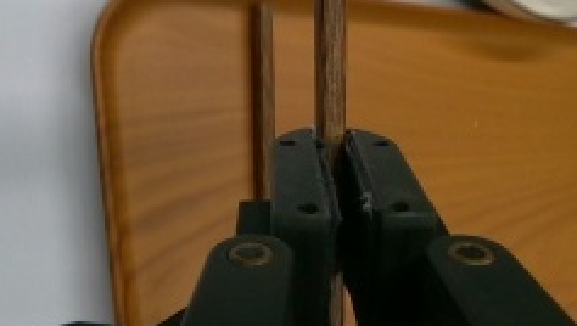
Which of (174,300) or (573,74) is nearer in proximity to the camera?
(174,300)

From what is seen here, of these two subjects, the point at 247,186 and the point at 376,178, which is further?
the point at 247,186

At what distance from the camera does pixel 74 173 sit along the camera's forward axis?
0.161m

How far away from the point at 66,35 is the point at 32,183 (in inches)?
1.88

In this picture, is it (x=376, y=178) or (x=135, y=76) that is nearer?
(x=376, y=178)

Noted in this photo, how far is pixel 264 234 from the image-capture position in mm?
85

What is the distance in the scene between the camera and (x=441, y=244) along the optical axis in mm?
75

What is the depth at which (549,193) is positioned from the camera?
0.276 metres

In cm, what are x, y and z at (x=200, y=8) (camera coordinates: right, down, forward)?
(-3.0, -5.4, 18.5)

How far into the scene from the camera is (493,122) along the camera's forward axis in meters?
0.261

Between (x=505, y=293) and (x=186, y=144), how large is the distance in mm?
129

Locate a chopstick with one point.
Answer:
[329,18]

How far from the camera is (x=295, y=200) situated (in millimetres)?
83

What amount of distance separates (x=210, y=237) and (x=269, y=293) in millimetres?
113

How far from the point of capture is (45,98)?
0.160 metres

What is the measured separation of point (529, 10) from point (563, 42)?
6.4cm

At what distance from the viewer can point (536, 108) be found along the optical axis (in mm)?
282

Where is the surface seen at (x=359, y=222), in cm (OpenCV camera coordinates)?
(1.1, 1.0, 8.4)
